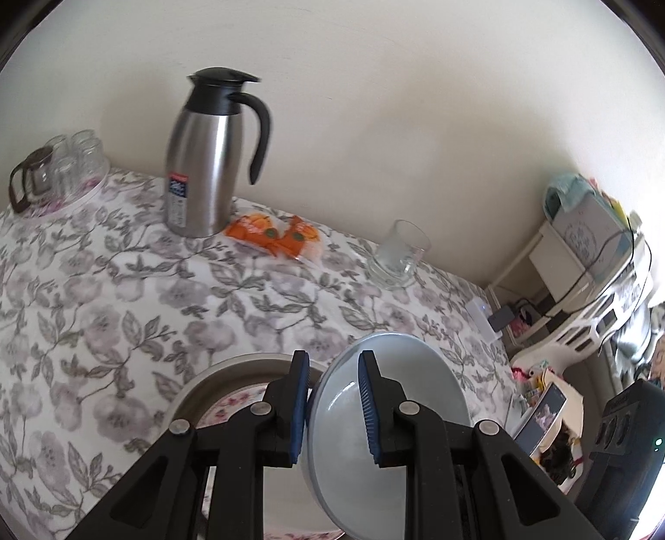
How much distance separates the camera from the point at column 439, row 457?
5.2 cm
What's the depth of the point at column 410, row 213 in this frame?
59.4 cm
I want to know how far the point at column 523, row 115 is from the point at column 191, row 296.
73.0 cm
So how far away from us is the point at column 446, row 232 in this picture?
62.7 cm
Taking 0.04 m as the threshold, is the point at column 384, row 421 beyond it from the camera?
Yes
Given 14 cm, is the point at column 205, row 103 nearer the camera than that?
No
